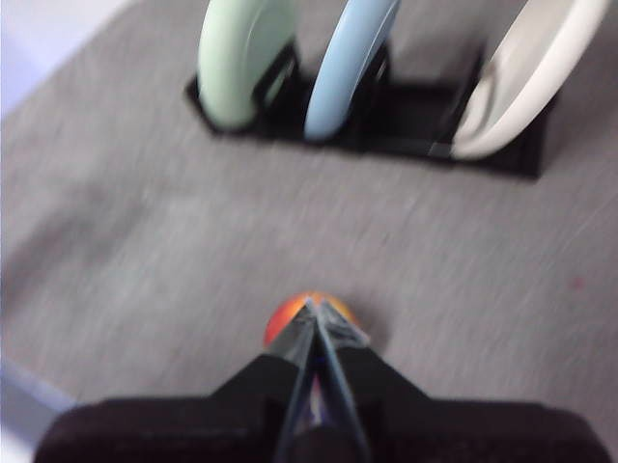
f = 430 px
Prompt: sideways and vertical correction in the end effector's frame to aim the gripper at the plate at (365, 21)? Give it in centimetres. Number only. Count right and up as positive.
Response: 4.0, 10.2

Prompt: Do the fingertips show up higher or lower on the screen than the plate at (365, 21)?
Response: lower

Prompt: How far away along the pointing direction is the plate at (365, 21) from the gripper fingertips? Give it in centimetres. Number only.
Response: 27.0

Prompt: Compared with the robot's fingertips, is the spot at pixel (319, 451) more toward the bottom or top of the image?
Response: bottom

